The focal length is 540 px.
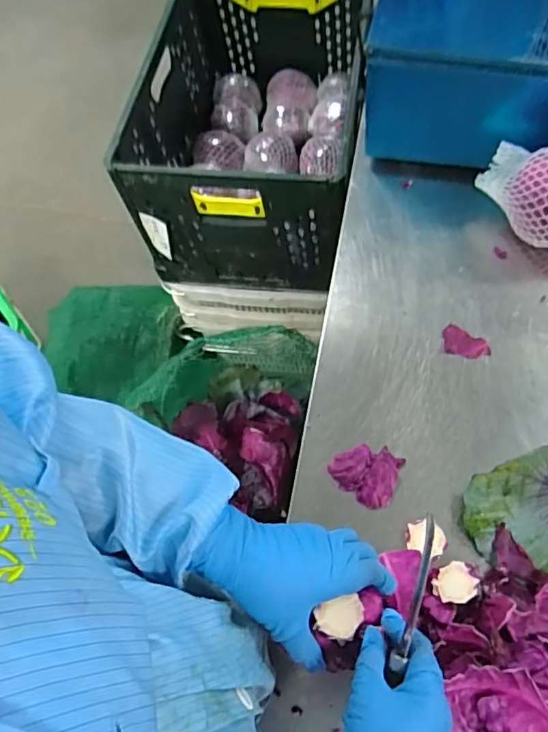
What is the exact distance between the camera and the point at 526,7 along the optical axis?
0.778m

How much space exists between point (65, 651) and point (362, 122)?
80.4 centimetres

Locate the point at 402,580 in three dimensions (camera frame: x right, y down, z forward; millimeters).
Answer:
(131, 217, 518)

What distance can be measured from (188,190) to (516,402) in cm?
63.8

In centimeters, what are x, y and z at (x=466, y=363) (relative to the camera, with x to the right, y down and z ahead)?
(24.1, -0.2, 64.7)

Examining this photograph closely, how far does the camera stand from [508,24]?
0.812m

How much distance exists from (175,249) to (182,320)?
282mm

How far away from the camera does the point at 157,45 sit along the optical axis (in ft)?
3.548

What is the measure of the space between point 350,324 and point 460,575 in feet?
1.107

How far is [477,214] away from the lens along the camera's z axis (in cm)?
76.4

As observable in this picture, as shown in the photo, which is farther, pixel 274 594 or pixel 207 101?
pixel 207 101

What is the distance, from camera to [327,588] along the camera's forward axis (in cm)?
42.5

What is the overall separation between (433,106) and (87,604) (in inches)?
29.09

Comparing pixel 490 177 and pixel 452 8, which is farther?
pixel 452 8

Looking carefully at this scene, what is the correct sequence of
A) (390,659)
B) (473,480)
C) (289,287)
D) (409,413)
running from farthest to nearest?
1. (289,287)
2. (409,413)
3. (473,480)
4. (390,659)

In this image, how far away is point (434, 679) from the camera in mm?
372

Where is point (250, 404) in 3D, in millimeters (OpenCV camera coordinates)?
(-34, 67, 910)

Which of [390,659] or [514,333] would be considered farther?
[514,333]

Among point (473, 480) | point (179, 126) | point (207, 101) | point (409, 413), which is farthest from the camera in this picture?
point (207, 101)

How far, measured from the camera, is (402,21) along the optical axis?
2.726 ft

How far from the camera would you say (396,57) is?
2.249ft

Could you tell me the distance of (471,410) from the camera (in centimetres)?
61.3

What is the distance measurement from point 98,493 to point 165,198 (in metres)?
0.692
